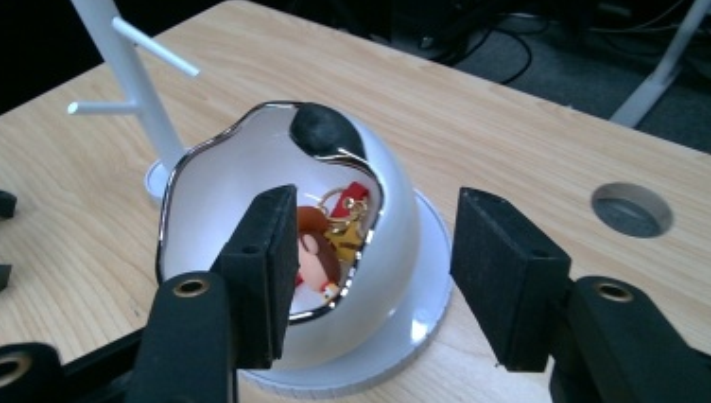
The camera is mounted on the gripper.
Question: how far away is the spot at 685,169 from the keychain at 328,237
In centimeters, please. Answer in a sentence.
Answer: The actual distance between the keychain at 328,237 and the spot at 685,169 is close to 26.7 centimeters.

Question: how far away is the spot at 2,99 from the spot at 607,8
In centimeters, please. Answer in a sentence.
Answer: The actual distance between the spot at 607,8 and the spot at 2,99 is close to 199.1 centimeters.

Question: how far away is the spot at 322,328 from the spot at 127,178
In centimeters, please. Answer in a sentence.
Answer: The actual distance between the spot at 127,178 and the spot at 322,328 is close to 27.0 centimeters.

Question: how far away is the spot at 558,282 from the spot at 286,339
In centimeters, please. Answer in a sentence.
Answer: The actual distance between the spot at 286,339 and the spot at 558,282 is close to 11.3 centimeters.

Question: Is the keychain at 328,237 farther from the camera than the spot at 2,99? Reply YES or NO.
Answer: NO

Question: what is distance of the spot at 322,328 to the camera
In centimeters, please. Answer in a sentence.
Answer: The estimated depth of the spot at 322,328 from the camera is 15.9 centimeters.

